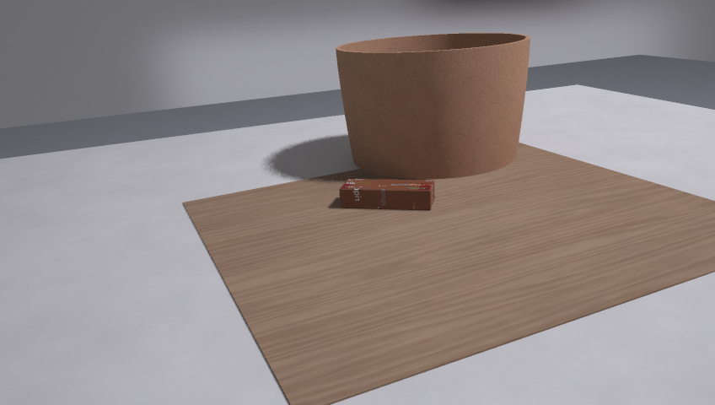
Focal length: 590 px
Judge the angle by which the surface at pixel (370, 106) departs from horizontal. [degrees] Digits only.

85

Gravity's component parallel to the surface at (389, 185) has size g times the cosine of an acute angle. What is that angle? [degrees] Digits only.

89

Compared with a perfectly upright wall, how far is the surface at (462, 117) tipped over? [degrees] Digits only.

5

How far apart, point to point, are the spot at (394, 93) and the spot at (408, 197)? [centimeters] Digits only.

11.5

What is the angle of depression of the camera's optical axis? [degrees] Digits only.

20

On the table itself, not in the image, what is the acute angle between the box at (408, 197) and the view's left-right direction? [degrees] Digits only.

14

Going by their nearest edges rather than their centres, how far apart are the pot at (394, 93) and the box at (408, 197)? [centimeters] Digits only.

5.6

